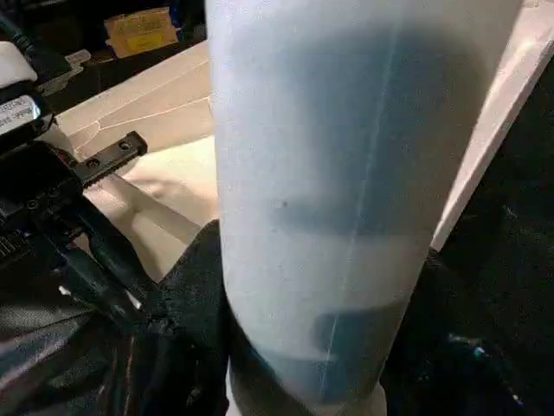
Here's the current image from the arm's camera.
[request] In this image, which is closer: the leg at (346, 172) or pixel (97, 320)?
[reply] The leg at (346, 172)
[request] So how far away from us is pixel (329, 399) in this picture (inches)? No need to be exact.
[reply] Around 3 in
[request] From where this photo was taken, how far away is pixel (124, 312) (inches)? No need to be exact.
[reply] Around 7 in
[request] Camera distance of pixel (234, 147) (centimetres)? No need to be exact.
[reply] Around 5 cm
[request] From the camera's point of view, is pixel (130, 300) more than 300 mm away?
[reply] No
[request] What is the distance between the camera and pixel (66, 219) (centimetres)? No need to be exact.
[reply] Around 20 cm
